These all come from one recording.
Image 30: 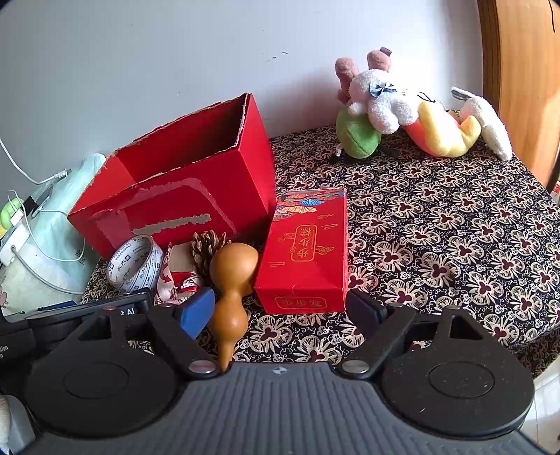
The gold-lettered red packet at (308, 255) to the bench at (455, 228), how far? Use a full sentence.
The actual distance between the gold-lettered red packet at (308, 255) and the bench at (455, 228) is close to 0.183 m.
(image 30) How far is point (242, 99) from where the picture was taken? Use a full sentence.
The distance between the lens and point (242, 99) is 0.383 m.
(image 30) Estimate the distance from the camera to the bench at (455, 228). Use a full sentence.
From where the picture was taken, the bench at (455, 228) is about 0.260 m away.
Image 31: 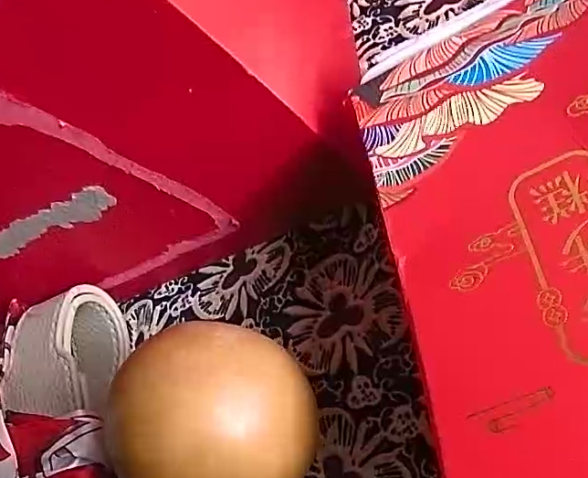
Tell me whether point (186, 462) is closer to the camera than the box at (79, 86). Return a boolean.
True
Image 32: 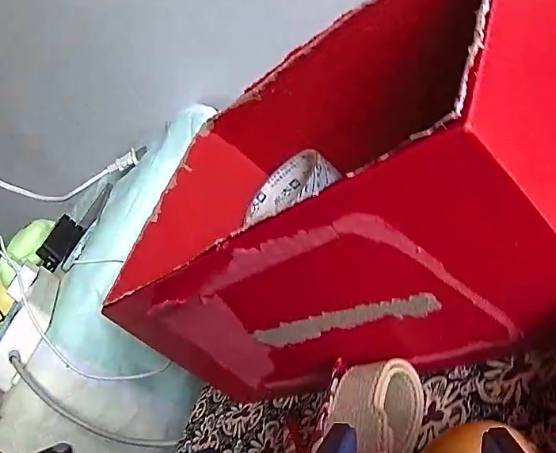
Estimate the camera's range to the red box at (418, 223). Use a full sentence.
From the look of it, the red box at (418, 223) is 0.214 m from the camera.
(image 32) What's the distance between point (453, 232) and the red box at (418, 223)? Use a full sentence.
Taking depth into account, point (453, 232) and the red box at (418, 223) are 0.013 m apart.
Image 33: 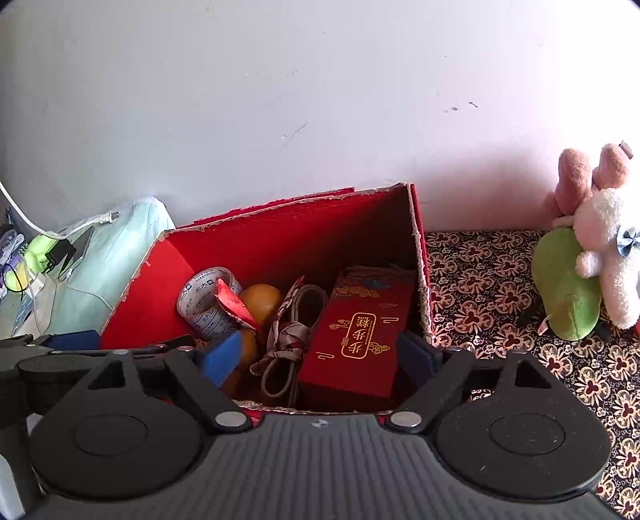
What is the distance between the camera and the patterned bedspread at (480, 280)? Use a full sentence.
Seen from the camera, the patterned bedspread at (480, 280) lies at a depth of 0.307 m.
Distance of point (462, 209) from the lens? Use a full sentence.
Along the camera's viewing axis, point (462, 209) is 0.358 m out.
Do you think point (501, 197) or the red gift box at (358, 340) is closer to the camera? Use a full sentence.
Between the red gift box at (358, 340) and point (501, 197), the nearer to the camera turns out to be the red gift box at (358, 340).
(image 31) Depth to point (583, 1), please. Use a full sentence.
Point (583, 1) is at a depth of 0.155 m.
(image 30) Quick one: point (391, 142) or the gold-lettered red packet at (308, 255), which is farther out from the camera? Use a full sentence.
Comparing how far the gold-lettered red packet at (308, 255) and point (391, 142) are from the camera, the farther is point (391, 142).
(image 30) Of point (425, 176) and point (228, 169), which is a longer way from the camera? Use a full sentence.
Seen from the camera, of point (425, 176) and point (228, 169) the further one is point (425, 176).
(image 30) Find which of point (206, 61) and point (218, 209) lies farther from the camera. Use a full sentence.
Comparing how far point (206, 61) and point (218, 209) are from the camera, the farther is point (206, 61).
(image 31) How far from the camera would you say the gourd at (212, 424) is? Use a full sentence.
The camera is separated from the gourd at (212, 424) by 0.151 m.
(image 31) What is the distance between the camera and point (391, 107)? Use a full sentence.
Point (391, 107) lies at roughly 0.179 m from the camera.
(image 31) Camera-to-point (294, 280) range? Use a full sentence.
The z-distance from the camera to point (294, 280) is 0.228 m.
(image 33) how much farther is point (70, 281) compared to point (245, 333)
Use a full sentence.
How much farther point (70, 281) is than point (245, 333) from the camera: 0.049 m.
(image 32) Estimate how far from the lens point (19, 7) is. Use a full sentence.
The z-distance from the camera to point (19, 7) is 0.712 m.
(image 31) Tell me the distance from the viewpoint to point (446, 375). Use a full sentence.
The depth of point (446, 375) is 0.134 m.
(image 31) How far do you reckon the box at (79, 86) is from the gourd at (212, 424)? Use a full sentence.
The real-world distance between the box at (79, 86) and the gourd at (212, 424) is approximately 0.095 m.
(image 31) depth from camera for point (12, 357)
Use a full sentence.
Seen from the camera, point (12, 357) lies at a depth of 0.239 m.
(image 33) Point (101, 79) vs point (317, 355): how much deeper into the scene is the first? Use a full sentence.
The offset in depth of point (101, 79) relative to point (317, 355) is 0.076 m.
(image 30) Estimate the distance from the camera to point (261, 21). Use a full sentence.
Point (261, 21) is at a depth of 0.369 m.
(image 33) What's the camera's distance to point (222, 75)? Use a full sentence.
From the lens, point (222, 75) is about 0.307 m away.
